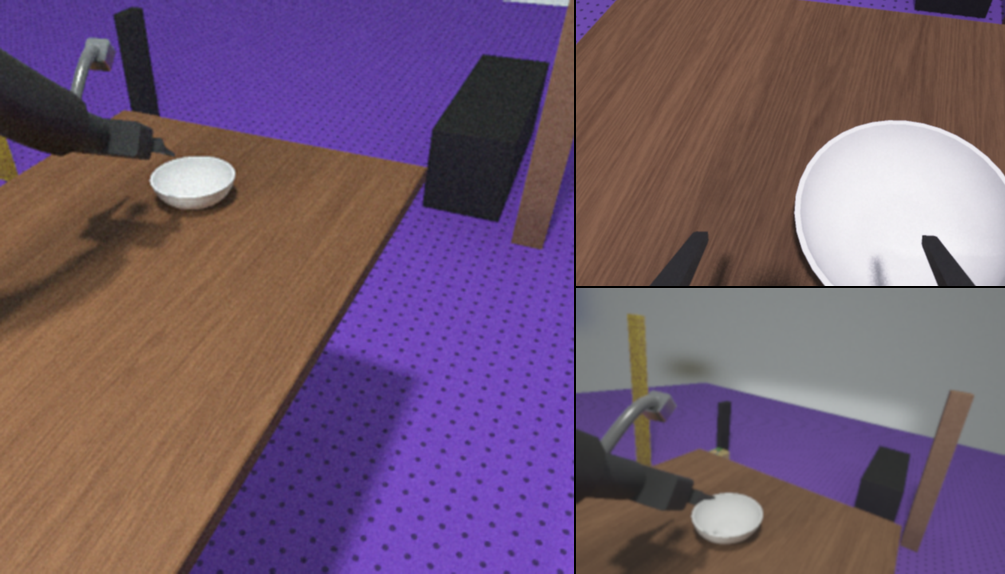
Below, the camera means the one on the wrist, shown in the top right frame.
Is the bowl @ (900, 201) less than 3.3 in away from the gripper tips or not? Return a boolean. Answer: False
